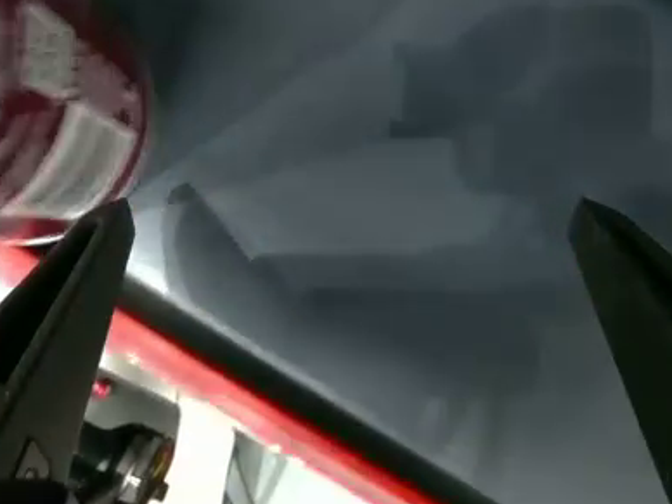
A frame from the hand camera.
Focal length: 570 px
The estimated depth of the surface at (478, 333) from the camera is 15.8 centimetres.
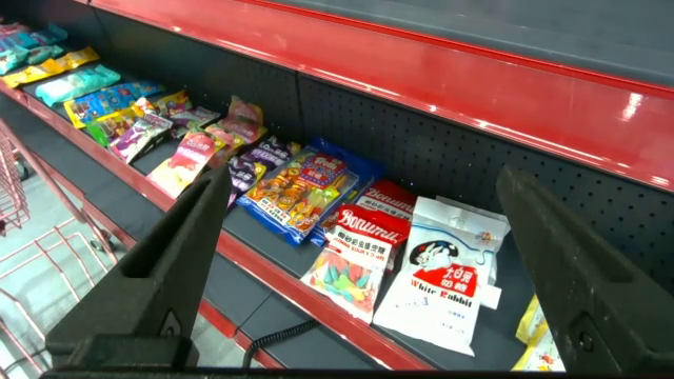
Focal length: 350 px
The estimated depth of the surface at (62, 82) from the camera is 100.4 centimetres.
